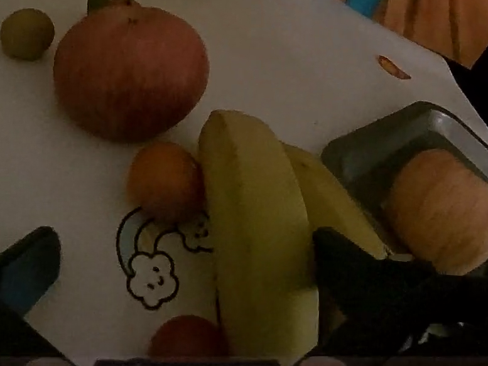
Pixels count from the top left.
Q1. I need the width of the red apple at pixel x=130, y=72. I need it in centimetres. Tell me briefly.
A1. About 6.7cm.

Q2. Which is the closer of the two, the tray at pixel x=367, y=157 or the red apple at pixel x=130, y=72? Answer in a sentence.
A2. It's the red apple.

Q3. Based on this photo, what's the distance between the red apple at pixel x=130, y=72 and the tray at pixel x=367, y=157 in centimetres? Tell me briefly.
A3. About 16.5cm.

